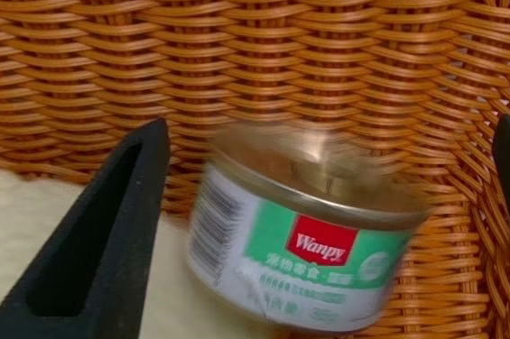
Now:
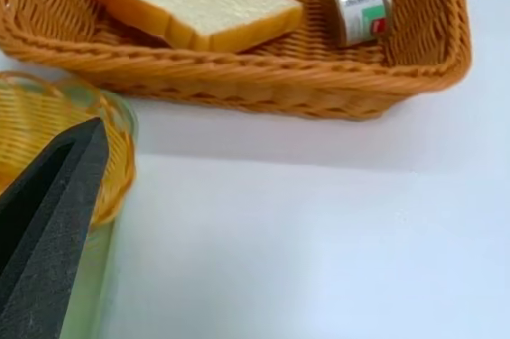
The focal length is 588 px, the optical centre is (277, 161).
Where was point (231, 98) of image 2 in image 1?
out of view
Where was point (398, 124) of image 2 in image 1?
out of view
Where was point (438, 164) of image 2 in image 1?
out of view
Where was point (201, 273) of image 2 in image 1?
out of view
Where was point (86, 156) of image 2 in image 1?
on the gripper
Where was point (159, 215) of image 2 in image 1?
out of view
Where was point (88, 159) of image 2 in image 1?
on the gripper
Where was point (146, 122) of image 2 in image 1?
out of view
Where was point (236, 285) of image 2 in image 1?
out of view
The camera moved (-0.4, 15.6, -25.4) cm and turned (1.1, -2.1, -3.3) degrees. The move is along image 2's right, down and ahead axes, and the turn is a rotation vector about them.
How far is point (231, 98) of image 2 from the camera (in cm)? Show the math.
In image 1: out of view, so can't triangulate
Depth by eye ≈ 41.3 cm
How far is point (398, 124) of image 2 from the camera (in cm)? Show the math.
In image 1: out of view, so can't triangulate
Depth by eye ≈ 43.2 cm
